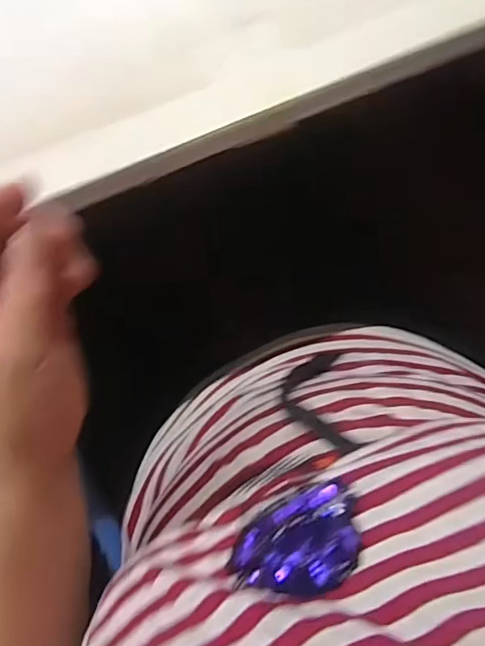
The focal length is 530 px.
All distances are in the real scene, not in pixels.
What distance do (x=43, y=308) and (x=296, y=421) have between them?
16.7cm

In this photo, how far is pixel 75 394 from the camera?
0.927 feet

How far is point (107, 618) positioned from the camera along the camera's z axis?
10.59 inches

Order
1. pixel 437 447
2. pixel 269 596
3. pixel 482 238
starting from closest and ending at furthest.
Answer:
1. pixel 269 596
2. pixel 437 447
3. pixel 482 238

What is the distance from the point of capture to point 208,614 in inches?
9.42

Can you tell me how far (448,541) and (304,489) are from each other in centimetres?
7.5

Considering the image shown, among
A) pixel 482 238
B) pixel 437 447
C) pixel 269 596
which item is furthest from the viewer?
pixel 482 238

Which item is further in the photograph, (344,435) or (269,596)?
(344,435)

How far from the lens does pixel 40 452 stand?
0.874ft

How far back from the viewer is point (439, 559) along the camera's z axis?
0.225 meters

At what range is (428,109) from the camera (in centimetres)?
71.3

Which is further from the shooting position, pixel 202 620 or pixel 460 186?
pixel 460 186

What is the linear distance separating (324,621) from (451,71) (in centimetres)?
67.9

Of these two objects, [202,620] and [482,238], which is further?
[482,238]

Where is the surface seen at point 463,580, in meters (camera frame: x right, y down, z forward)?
(0.094, 0.109, 0.213)

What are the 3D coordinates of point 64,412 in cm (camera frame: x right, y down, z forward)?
(-9.0, 4.6, 27.4)

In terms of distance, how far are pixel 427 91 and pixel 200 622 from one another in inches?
27.22

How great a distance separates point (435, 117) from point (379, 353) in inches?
17.20

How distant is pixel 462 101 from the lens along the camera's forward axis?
68.6 cm

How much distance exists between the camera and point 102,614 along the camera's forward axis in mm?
273

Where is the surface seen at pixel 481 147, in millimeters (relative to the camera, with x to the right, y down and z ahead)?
(307, -224, 688)

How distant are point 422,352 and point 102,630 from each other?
1.014 feet

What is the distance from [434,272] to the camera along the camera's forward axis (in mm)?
762
